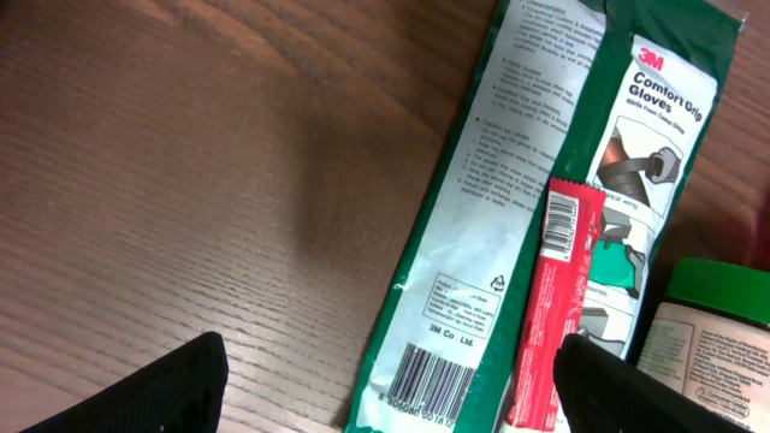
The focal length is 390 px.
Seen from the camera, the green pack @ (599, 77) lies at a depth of 200 mm.
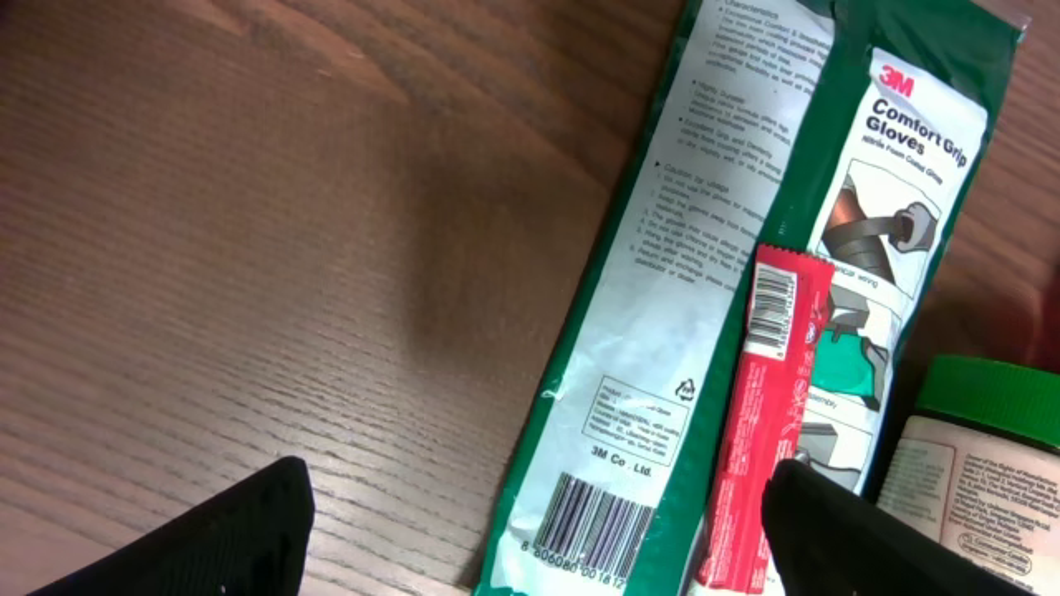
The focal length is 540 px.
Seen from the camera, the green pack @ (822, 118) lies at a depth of 200 mm.
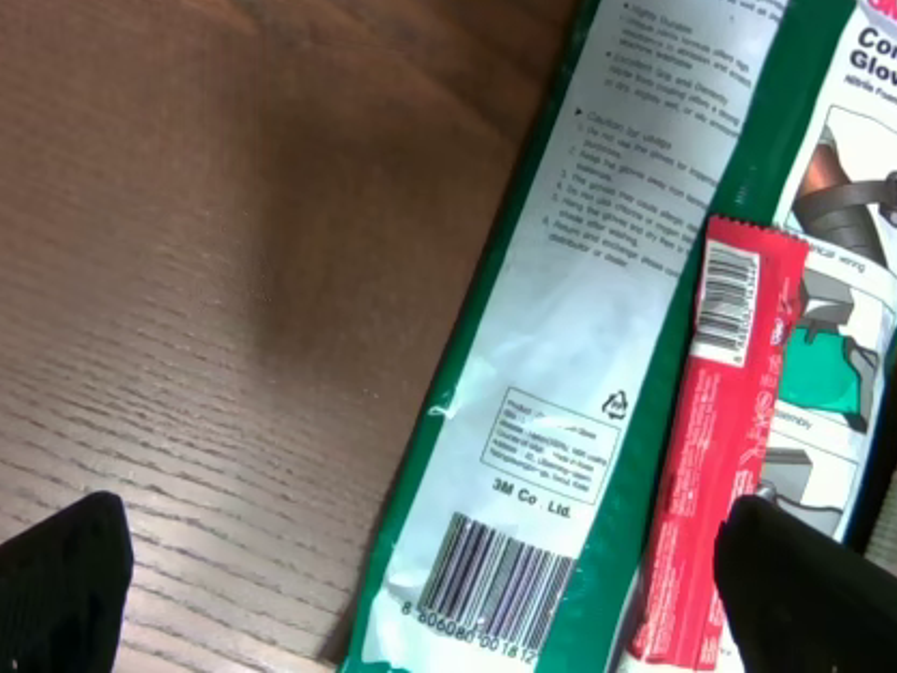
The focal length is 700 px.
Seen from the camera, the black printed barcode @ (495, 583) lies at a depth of 192 mm.
